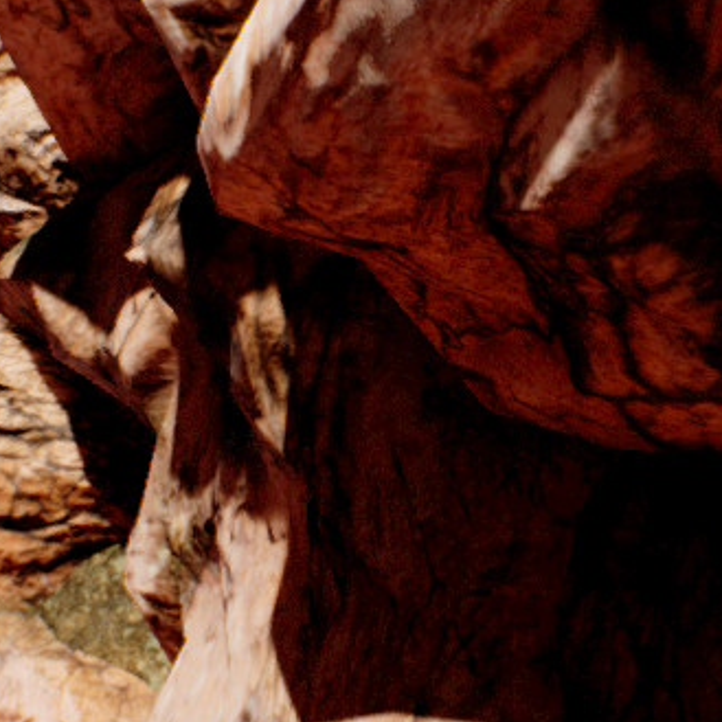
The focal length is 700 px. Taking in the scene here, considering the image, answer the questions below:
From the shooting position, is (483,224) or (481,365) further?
(481,365)

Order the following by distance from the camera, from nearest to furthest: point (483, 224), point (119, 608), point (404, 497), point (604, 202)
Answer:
1. point (604, 202)
2. point (483, 224)
3. point (404, 497)
4. point (119, 608)

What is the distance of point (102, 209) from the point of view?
2642cm

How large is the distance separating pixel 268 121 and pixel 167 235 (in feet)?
32.2

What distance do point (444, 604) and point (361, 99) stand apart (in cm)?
726

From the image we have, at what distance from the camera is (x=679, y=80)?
14.4 ft

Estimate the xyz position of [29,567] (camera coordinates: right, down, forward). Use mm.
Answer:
(-12506, 7793, 29507)

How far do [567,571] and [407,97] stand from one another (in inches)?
242

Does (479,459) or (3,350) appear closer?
(479,459)

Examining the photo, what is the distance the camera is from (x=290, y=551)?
14502mm

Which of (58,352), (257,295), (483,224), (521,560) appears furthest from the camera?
(58,352)

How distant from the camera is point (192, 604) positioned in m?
19.7

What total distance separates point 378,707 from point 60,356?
19.6 metres

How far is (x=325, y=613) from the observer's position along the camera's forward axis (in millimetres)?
12913

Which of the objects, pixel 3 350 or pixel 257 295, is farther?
pixel 3 350

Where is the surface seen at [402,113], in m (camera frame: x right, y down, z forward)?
(0.39, -2.19, 6.02)

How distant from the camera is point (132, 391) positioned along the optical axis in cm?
2096

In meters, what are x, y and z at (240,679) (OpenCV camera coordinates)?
(-2.25, 6.18, 14.70)

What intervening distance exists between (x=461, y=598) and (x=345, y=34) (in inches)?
298

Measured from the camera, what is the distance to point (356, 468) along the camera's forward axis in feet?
40.7

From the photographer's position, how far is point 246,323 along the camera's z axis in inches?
563

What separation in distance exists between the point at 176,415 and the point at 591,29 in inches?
698

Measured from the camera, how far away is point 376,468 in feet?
39.5
